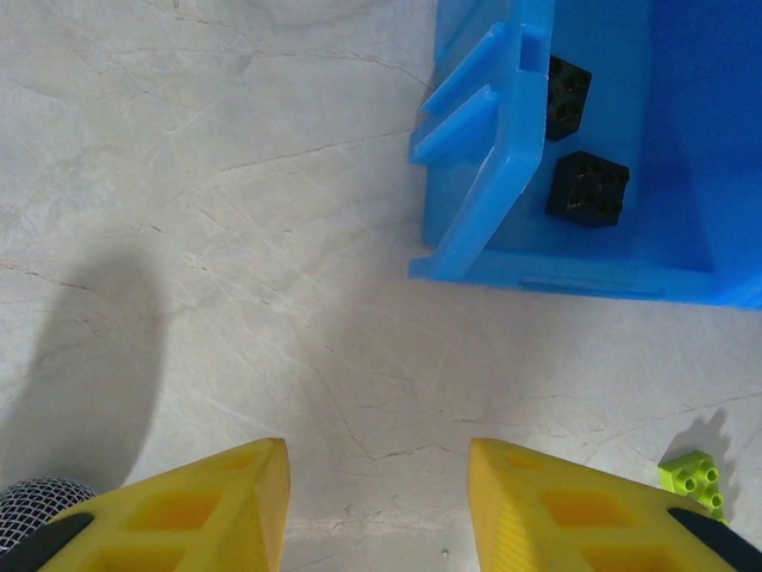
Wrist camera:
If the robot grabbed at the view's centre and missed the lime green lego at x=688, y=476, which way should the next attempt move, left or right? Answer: right
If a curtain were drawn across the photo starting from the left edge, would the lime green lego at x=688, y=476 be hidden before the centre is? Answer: no
